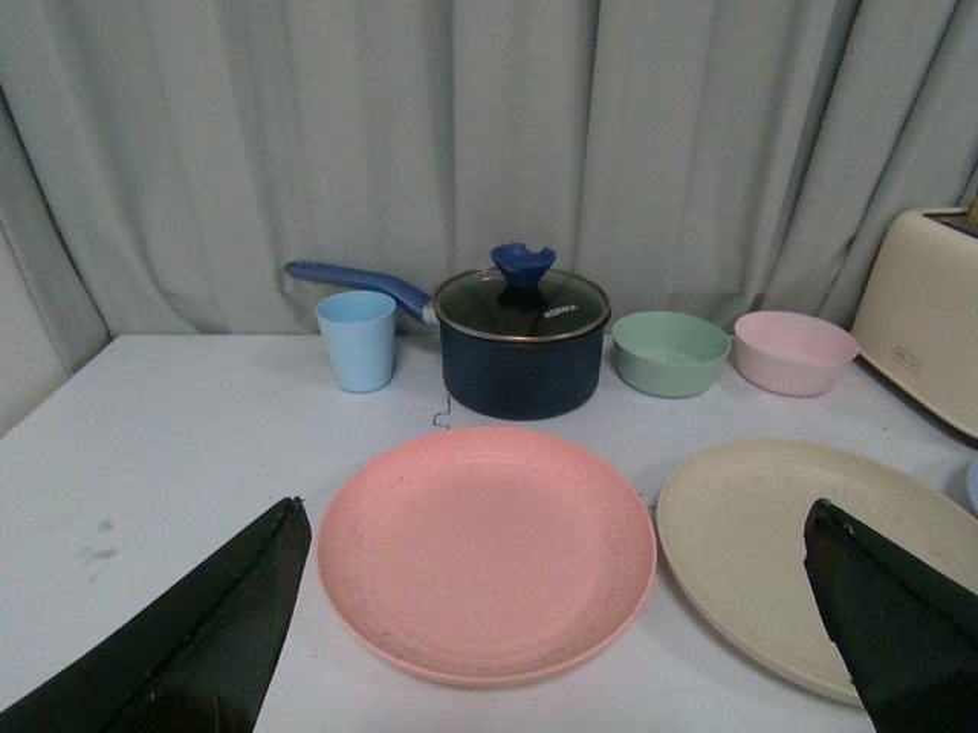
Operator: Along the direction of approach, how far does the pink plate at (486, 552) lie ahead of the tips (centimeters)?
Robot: ~23.6 cm.
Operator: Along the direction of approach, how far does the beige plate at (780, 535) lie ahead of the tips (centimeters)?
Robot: ~24.4 cm.
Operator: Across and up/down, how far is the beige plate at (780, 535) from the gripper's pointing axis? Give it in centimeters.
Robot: Right: 20.2 cm, down: 25.0 cm.
